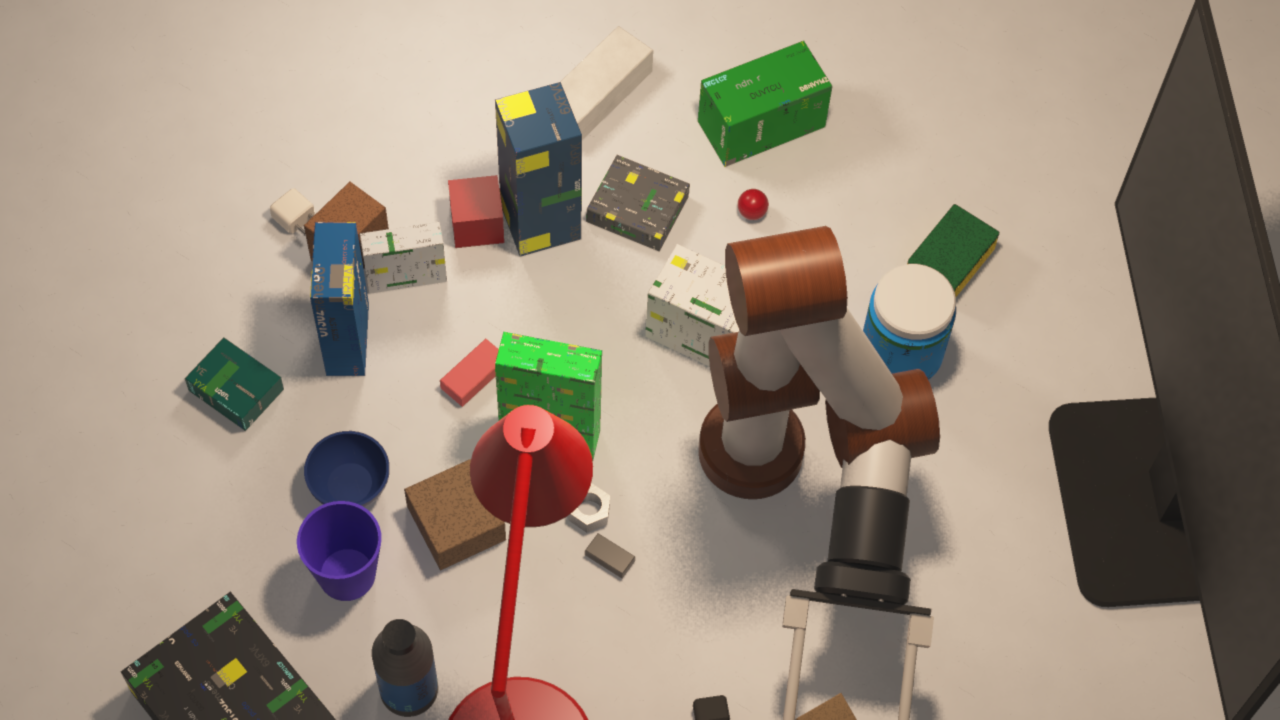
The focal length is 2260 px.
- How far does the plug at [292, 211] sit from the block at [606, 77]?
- Going straight from the block at [606, 77] to the plug at [292, 211] covers 1.2 feet.
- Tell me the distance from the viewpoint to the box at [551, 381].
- The distance from the camera to the box at [551, 381] comes out to 6.9 feet.
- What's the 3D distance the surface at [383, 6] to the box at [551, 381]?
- distance from the surface at [383, 6] to the box at [551, 381] is roughly 2.0 feet
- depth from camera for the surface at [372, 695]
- In this image, the depth of the surface at [372, 695] is roughly 7.0 feet.
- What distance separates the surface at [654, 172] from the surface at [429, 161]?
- Measured in 3D, the distance from the surface at [654, 172] to the surface at [429, 161] is 0.8 feet.
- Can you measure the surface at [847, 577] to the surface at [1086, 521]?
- The straight-line distance between the surface at [847, 577] and the surface at [1086, 521] is 1.0 feet.
